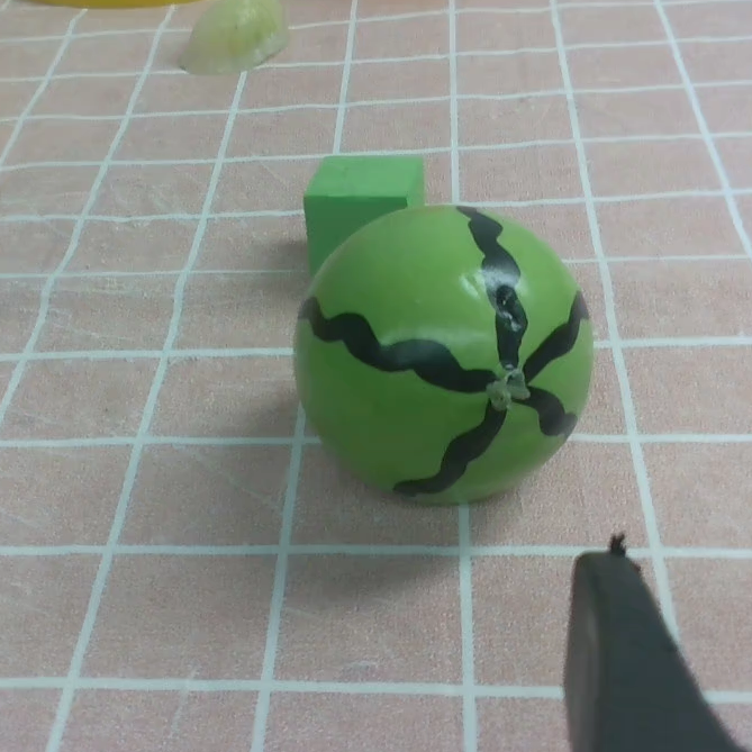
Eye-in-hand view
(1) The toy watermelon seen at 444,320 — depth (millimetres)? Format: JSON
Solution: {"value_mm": 234}
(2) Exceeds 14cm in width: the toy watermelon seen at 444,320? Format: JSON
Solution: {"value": false}
